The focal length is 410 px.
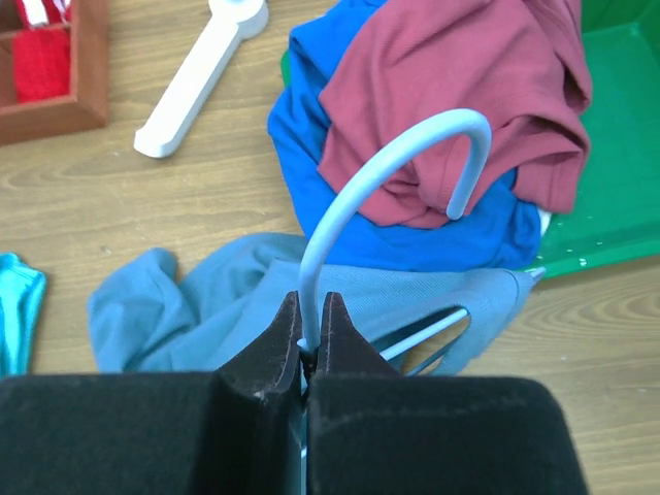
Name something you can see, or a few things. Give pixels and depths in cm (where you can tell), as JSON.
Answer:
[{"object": "maroon shirt", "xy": [454, 93], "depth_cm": 28.8}, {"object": "thin light-blue wire hanger", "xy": [356, 180]}]

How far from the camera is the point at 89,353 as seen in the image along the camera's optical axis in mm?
368

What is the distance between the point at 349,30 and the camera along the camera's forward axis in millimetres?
322

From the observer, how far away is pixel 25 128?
15.77 inches

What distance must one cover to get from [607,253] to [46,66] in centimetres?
52.2

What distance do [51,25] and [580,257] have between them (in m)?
0.52

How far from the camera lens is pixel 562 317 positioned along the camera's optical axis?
0.35 m

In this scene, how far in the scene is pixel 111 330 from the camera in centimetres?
33.1

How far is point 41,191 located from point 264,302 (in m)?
0.28

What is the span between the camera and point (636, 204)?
14.22 inches

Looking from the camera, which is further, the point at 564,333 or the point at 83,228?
the point at 83,228

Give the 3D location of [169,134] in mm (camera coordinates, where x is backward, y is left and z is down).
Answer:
(-388, 158, -111)

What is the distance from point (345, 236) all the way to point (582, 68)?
0.26 metres

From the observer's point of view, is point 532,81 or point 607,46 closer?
point 532,81

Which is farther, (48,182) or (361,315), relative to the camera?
(48,182)

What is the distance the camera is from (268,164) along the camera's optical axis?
39.7cm

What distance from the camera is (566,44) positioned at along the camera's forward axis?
32.9 centimetres

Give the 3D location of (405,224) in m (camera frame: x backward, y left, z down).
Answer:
(-0.327, -0.059, -0.021)
